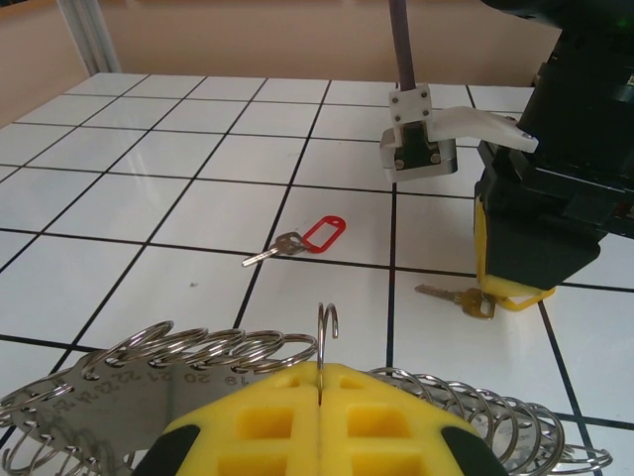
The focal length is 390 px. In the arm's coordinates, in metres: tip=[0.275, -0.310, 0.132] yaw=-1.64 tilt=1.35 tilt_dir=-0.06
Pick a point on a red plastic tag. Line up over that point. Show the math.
Red plastic tag: at (317, 248)
Spot straight below the gripper: below the image
Error right in the image ~ -0.005 m
Error up in the image ~ 0.185 m
Image right, in the arm's axes = (cos(yaw), sin(yaw)) = (cos(-1.64), sin(-1.64)) = (-0.069, -0.998)
Image up, in the arm's axes = (-sin(yaw), cos(yaw)) = (0.998, -0.069)
Move = error right * image right + error up * image up = -0.005 * (-0.069, -0.998) + 0.185 * (0.998, -0.069) = (0.185, -0.008) m
New position = tip + move = (0.275, -0.310) + (0.185, -0.008) = (0.460, -0.318) m
Distance to move = sqrt(0.185**2 + (-0.008)**2) = 0.185 m
Lined up to begin with (within 0.02 m)? 0.185 >= 0.02, so no
